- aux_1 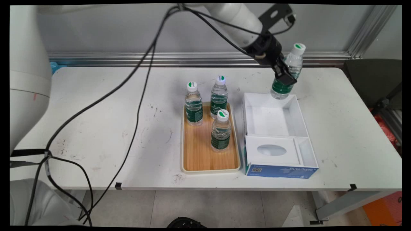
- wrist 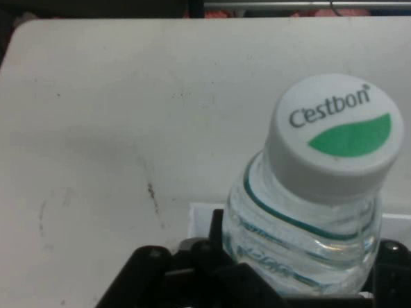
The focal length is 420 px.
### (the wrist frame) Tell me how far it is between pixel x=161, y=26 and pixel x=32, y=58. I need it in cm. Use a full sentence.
The real-world distance between pixel x=161, y=26 and pixel x=32, y=58 is approximately 18.1 cm.

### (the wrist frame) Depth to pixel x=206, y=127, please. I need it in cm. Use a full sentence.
The z-distance from the camera to pixel x=206, y=127 is 50.7 cm.

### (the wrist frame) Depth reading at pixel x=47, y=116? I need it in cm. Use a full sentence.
The distance between the lens and pixel x=47, y=116 is 52.6 cm.

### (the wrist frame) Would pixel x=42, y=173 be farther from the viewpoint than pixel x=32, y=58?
nope

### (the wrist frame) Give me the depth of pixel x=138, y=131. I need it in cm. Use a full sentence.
The camera sees pixel x=138, y=131 at a depth of 50.9 cm.

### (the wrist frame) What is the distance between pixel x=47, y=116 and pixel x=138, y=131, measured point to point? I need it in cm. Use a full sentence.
The actual distance between pixel x=47, y=116 and pixel x=138, y=131 is close to 11.7 cm.

